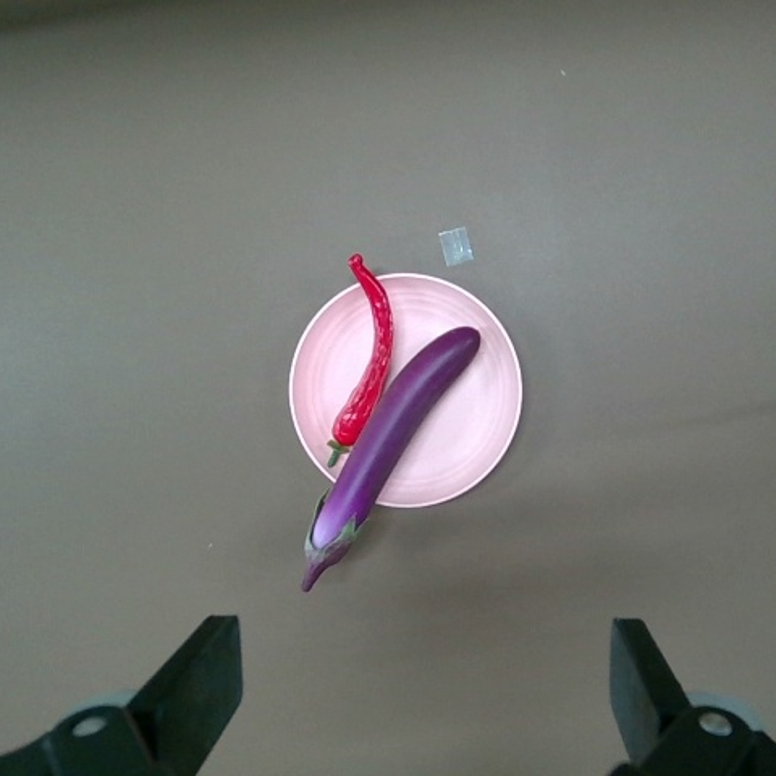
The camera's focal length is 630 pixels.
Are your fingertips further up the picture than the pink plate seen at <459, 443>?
No.
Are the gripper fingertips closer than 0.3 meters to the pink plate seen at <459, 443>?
no
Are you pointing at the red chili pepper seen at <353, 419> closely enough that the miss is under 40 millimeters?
no
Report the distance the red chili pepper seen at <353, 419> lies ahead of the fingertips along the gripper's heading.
Roughly 368 millimeters.
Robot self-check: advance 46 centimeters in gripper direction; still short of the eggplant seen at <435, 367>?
no
